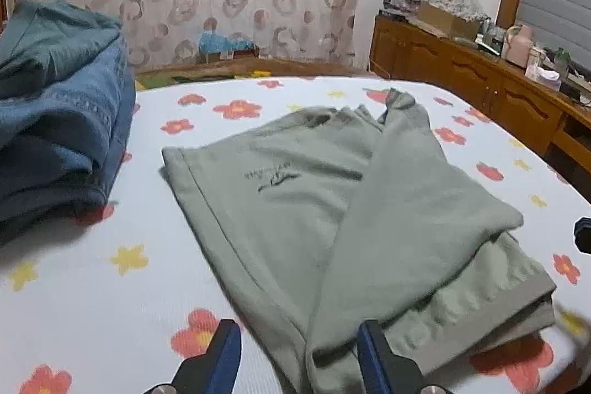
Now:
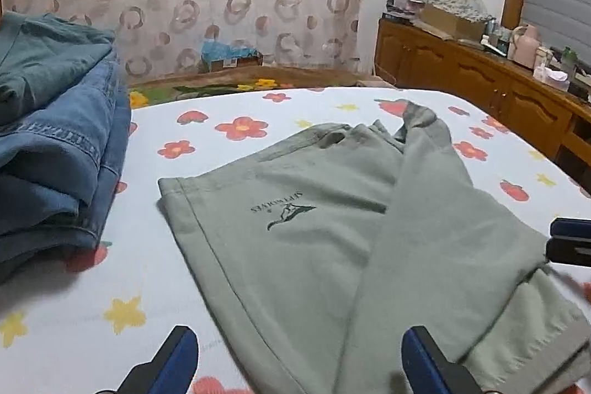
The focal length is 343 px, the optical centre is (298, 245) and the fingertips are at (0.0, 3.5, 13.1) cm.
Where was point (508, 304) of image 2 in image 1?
[473, 258]
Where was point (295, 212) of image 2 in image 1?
[283, 179]
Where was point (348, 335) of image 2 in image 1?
[325, 274]
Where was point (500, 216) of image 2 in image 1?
[470, 186]
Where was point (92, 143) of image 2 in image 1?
[106, 113]
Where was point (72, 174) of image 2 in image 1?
[88, 137]
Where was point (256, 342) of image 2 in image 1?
[245, 280]
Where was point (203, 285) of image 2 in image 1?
[200, 235]
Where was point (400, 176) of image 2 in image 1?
[377, 149]
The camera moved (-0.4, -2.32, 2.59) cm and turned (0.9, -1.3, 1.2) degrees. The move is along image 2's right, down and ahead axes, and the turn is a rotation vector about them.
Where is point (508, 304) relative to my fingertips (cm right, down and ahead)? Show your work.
Match in image 1: (473, 258)
Lens distortion: too large to triangulate
Depth by eye: about 16.0 cm
Right of the camera: about 11.5 cm
Down from the camera: about 3.2 cm
Offset = (right, down, depth) - fingertips = (11.5, 3.2, 16.0) - (0.0, 3.5, 13.1) = (11.5, -0.3, 2.9) cm
Between the fingers? no
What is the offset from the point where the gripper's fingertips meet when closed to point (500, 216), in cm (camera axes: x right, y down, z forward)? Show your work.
Match in image 1: (470, 186)
Lens distortion: too large to triangulate
Depth by eye: about 20.8 cm
Right of the camera: about 14.1 cm
Down from the camera: about -2.1 cm
Offset = (right, down, depth) - fingertips = (14.1, -2.1, 20.8) - (0.0, 3.5, 13.1) = (14.1, -5.6, 7.7) cm
Between the fingers? no
